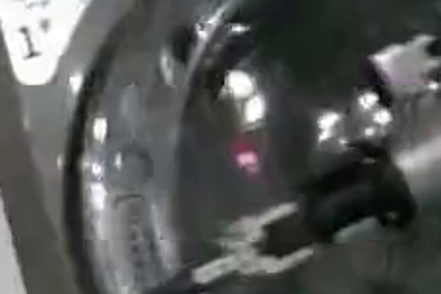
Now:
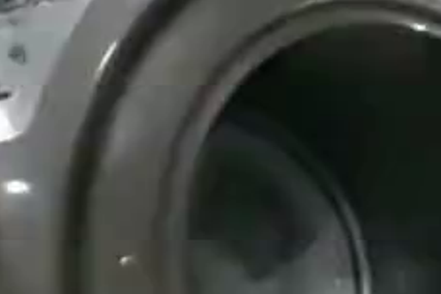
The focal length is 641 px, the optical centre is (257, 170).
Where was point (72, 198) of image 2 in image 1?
[77, 127]
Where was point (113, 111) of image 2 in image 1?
[108, 68]
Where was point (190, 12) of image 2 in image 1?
out of view
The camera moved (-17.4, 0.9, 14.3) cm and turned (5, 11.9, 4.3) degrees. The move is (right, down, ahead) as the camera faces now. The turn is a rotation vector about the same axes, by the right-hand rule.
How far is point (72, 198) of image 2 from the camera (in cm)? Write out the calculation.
In image 1: (77, 127)
Lens distortion: small
Without the rotation = (77, 127) rotated by (-5, -11.9, -4.3) degrees = (-78, 202)
Shift in x = -78 - 72 = -150 px
Pixels from centre = -78 - 257 = -335 px
Depth = (focal length * move right - pixels from centre * move ahead) / shift = (641 * (-17.4) - (-335) * 14.3) / (-150) = (-11153.4 - (-4790.5)) / (-150) = -6362.9 / (-150) = 42.4 cm
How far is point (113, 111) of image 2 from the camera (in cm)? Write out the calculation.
In image 1: (108, 68)
Lens distortion: small
Without the rotation = (108, 68) rotated by (-5, -11.9, -4.3) degrees = (-45, 137)
Shift in x = -45 - 113 = -158 px
Pixels from centre = -45 - 257 = -302 px
Depth = (focal length * move right - pixels from centre * move ahead) / shift = (641 * (-17.4) - (-302) * 14.3) / (-158) = (-11153.4 - (-4318.6)) / (-158) = -6834.8 / (-158) = 43.3 cm
